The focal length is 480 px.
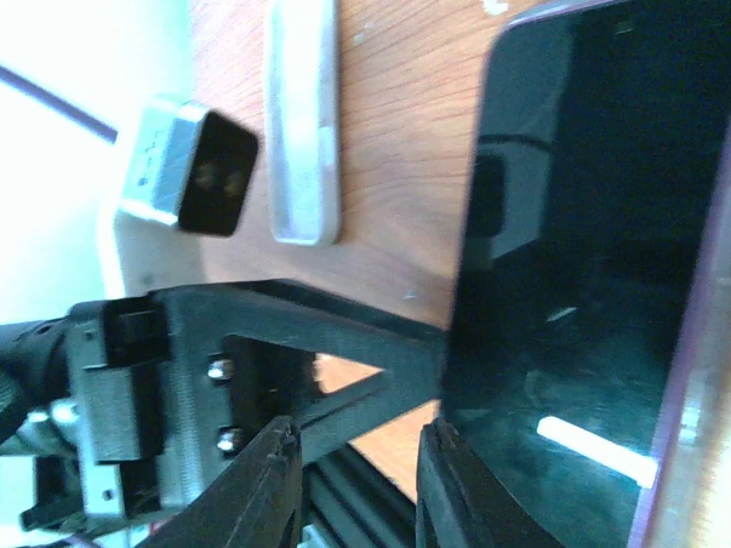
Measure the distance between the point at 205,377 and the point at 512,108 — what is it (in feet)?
0.40

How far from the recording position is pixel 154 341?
0.15 m

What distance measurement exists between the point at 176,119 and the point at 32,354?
0.10 metres

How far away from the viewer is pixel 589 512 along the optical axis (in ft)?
0.41

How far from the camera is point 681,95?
0.339ft

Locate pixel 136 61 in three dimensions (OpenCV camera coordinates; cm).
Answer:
(-27.7, -25.7, 56.2)

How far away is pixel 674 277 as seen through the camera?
0.352ft

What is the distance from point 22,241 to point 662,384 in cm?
63.7

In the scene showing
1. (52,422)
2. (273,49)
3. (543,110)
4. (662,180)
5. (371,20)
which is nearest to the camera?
(662,180)

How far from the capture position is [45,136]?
1.738 feet

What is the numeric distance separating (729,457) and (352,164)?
7.46 inches

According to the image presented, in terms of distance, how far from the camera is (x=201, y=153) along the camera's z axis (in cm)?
16.0

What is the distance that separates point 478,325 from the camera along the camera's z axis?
15.4 cm

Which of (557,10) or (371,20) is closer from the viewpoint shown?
(557,10)

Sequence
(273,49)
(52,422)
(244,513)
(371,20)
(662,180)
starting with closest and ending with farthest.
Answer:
(244,513) → (662,180) → (52,422) → (371,20) → (273,49)

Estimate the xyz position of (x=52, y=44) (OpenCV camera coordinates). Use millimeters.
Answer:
(-349, -257, 517)

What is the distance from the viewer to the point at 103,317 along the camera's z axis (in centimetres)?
13.6

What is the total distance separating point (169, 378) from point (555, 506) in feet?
0.39

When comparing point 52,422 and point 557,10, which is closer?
point 557,10

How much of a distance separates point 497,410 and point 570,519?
1.36 inches

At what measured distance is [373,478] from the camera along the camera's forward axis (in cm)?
24.9

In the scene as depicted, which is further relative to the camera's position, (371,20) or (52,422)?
(371,20)

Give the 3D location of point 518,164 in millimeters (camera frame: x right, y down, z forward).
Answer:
(45, -32, 139)
